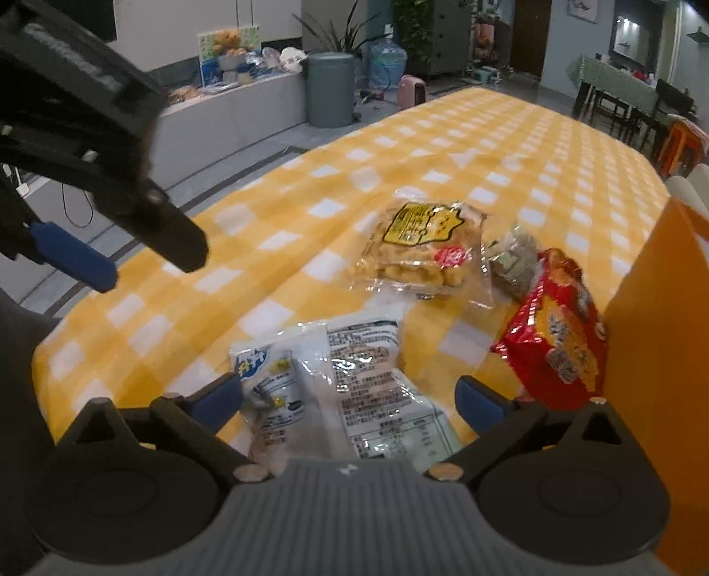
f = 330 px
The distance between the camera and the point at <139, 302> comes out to 21 cm.
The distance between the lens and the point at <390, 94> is 203 cm.
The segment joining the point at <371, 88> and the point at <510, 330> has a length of 250 cm.
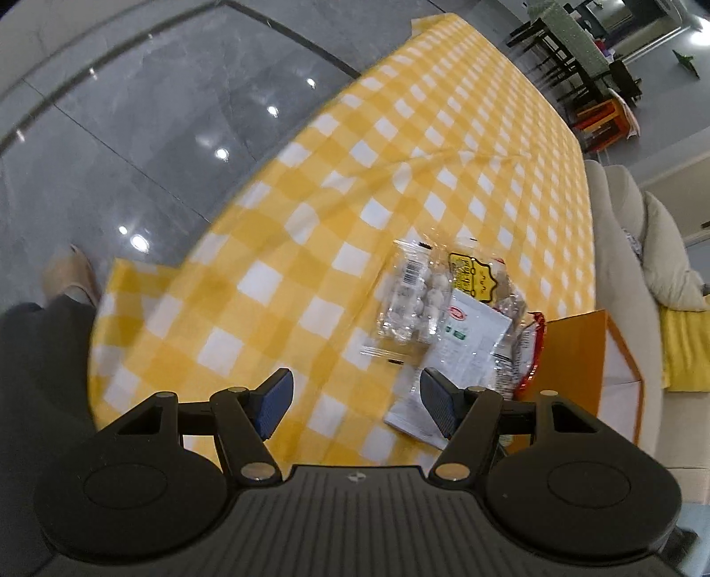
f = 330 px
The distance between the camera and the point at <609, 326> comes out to 31 cm.
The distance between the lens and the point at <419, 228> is 33 cm.
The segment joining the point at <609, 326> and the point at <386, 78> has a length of 43 cm.
